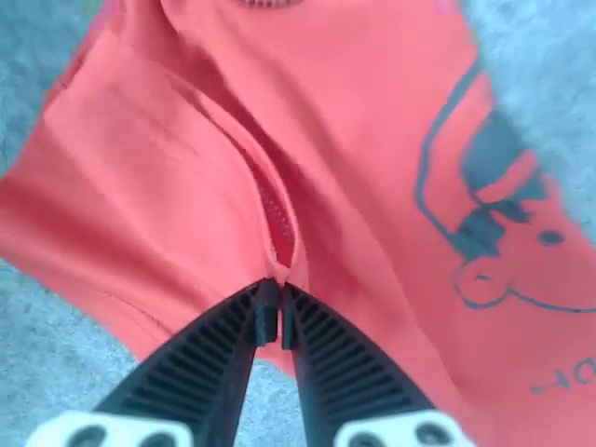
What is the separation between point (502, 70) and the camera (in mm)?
156

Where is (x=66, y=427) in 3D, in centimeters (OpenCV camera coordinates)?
(-4.0, 3.4, 7.0)

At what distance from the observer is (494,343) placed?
191 millimetres

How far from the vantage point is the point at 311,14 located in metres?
0.140

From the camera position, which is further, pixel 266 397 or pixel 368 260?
pixel 266 397

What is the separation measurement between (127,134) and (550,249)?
0.178m

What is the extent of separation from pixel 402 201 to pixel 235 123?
71mm

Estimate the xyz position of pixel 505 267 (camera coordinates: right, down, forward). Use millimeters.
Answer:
(85, 19, 180)

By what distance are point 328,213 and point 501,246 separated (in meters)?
0.078

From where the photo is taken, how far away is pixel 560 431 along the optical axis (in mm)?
206

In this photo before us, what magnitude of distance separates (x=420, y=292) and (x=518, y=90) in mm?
88

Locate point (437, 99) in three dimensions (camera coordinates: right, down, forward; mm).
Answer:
(49, -47, 158)

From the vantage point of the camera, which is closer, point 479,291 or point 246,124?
point 246,124

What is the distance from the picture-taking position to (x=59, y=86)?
14.8 centimetres

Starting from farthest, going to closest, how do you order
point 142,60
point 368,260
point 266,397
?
point 266,397 > point 368,260 > point 142,60

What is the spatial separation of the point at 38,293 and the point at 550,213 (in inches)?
8.72

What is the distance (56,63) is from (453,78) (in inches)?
5.63

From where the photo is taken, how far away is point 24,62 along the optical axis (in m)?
0.148

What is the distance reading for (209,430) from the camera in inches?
3.05

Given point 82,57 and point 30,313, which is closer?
point 82,57

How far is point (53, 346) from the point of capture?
0.193 m

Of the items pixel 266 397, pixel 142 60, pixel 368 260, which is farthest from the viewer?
pixel 266 397

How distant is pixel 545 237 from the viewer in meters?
0.181
